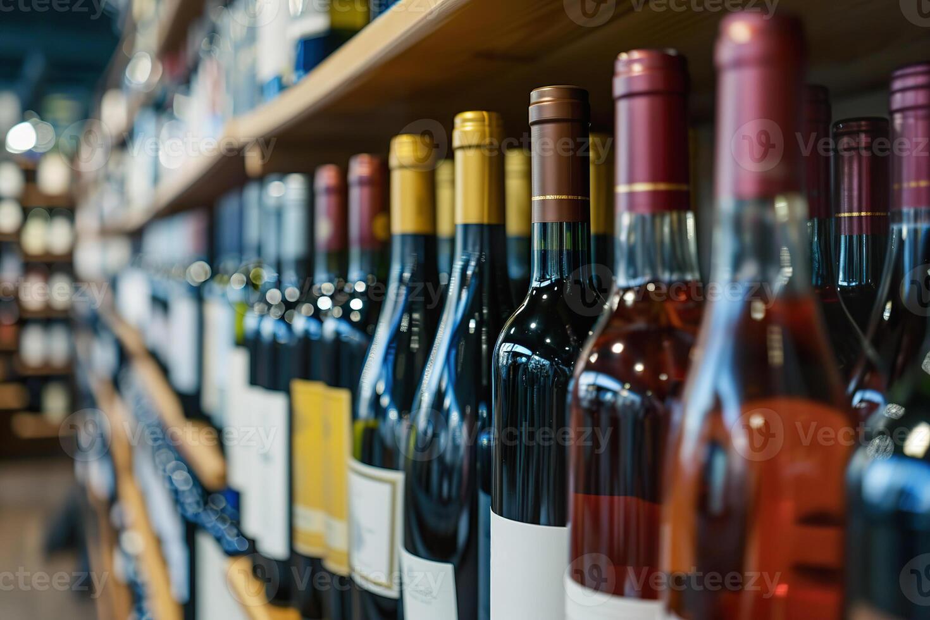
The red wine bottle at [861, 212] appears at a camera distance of 573 millimetres.
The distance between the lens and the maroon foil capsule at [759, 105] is 463 millimetres.
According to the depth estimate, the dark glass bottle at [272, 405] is 906 millimetres from the camera.
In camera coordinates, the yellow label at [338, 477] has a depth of 815 millimetres.
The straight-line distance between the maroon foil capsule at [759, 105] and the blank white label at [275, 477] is 533 millimetres.
